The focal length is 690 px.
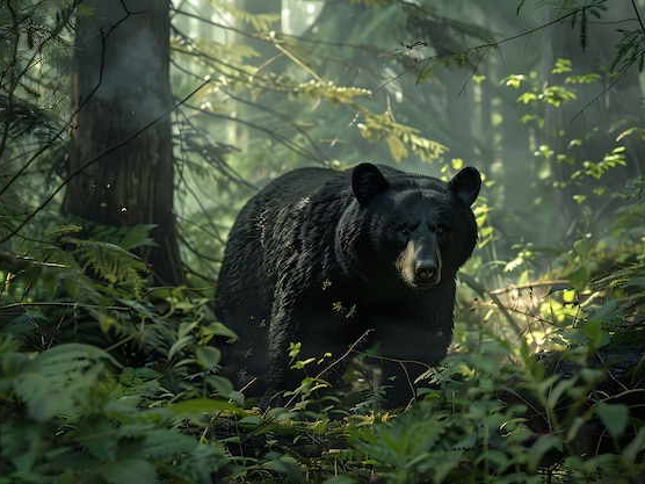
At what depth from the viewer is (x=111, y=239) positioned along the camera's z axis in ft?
20.6

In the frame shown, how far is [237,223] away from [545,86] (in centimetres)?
784

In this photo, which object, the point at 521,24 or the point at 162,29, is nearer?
the point at 162,29

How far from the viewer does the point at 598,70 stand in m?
12.4

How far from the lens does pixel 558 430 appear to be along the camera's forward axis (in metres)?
2.17

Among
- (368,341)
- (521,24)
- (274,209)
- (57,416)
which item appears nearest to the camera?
(57,416)

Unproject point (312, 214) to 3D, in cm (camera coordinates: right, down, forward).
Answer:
(-8, -22, 547)

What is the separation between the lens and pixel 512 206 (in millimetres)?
27090

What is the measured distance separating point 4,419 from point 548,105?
41.7ft

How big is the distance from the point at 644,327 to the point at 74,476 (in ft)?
8.20

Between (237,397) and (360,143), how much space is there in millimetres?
21060

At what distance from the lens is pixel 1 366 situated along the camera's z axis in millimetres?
2268

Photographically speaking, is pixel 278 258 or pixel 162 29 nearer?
pixel 278 258

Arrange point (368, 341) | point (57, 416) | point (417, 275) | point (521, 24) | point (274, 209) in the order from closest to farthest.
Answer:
point (57, 416) → point (417, 275) → point (368, 341) → point (274, 209) → point (521, 24)

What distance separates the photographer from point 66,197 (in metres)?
6.76

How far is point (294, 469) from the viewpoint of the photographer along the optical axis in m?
2.68

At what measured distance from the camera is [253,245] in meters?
6.34

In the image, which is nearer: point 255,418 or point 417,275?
point 255,418

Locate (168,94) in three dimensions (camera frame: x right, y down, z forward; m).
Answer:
(-1.59, -1.52, 7.18)

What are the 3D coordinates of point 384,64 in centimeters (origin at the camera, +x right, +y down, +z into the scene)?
(42, -120, 469)

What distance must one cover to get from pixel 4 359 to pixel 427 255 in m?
2.86

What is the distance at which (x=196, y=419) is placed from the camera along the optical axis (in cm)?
227

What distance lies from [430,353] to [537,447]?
321cm
